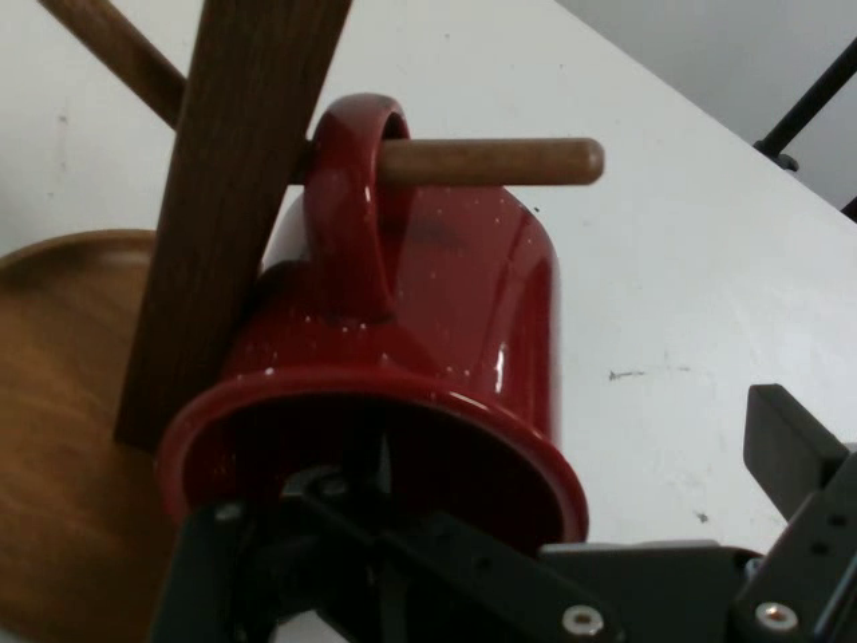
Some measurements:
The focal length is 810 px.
**Question:** Along its longest axis, how long is the low peg at <489, 164>?
**Answer:** 4.4 cm

